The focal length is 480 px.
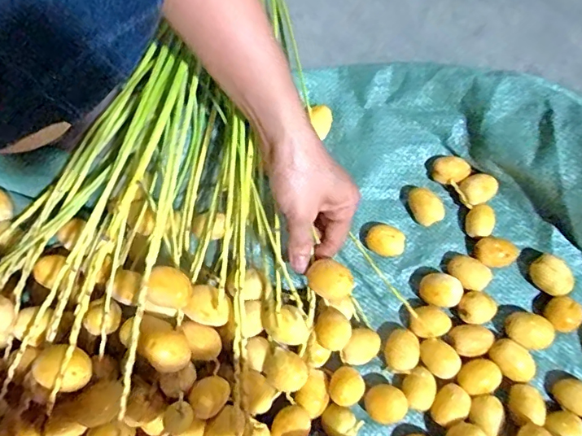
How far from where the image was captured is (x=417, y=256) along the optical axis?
0.488 metres

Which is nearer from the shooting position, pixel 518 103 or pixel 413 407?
pixel 413 407

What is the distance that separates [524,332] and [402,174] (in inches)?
7.65

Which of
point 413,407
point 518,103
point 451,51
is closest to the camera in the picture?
point 413,407

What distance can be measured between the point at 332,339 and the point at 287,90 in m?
0.206

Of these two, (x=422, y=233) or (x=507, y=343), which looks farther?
(x=422, y=233)

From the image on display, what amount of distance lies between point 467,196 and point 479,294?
9.9 cm

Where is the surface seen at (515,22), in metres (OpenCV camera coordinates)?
(0.285, -0.248, 0.611)

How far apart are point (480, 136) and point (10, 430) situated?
485mm

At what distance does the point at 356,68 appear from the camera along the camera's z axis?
0.559 meters

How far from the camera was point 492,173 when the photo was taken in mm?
495

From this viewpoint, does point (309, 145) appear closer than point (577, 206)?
Yes

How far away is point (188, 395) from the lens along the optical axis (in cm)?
36.5

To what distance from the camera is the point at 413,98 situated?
0.529 metres

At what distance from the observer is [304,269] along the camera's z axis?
40.1 centimetres

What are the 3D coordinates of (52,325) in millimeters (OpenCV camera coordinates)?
(-179, 81, 358)

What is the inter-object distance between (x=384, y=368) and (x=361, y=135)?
24.5 centimetres

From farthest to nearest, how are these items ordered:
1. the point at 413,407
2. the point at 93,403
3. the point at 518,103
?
the point at 518,103, the point at 413,407, the point at 93,403

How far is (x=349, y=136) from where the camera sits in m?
0.531

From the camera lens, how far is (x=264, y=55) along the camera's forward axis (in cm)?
33.8

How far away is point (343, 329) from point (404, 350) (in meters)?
0.073

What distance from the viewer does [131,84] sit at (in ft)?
1.382

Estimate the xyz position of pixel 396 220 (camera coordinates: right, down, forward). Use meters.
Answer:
(0.111, 0.002, 0.504)
